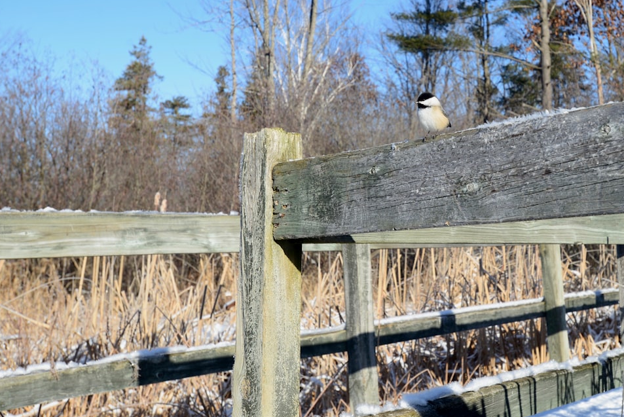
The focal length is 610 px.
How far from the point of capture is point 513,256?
275 inches

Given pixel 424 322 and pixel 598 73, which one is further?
pixel 598 73

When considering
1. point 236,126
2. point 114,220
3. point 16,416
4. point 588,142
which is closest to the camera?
point 588,142

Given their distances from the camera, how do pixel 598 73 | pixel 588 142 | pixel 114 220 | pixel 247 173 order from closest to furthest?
pixel 588 142
pixel 247 173
pixel 114 220
pixel 598 73

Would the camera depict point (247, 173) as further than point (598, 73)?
No

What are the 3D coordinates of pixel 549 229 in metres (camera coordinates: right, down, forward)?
(0.92, 0.08, 2.36)

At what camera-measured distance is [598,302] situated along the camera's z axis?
4.40m

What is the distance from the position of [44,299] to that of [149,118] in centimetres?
652

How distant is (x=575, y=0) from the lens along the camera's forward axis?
1316cm

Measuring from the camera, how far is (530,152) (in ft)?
3.43

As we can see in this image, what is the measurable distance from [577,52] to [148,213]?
15217 mm

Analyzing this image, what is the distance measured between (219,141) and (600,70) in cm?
878

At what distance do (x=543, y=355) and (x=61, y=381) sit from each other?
3.42 m

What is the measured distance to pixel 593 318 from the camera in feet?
18.8

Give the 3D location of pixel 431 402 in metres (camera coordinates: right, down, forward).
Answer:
(0.33, 0.53, 1.65)

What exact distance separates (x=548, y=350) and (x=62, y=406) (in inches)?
120

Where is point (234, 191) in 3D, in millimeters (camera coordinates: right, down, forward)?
(-1051, -230, 8162)

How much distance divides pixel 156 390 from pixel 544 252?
8.41 feet

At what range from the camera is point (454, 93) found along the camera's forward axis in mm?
21670

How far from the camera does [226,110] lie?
11887mm

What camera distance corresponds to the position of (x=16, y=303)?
4.86 meters

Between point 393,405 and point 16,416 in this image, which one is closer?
point 393,405

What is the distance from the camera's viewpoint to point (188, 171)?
360 inches
